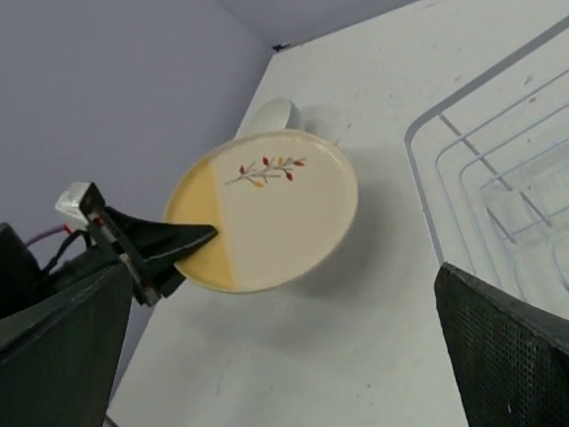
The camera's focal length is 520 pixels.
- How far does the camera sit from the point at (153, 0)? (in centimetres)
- 88.9 cm
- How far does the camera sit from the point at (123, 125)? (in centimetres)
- 86.6 cm
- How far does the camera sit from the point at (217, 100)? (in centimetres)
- 97.4 cm
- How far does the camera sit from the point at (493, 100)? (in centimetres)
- 52.7 cm
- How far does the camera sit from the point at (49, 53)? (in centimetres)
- 79.1 cm
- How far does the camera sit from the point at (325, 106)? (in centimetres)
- 76.7 cm
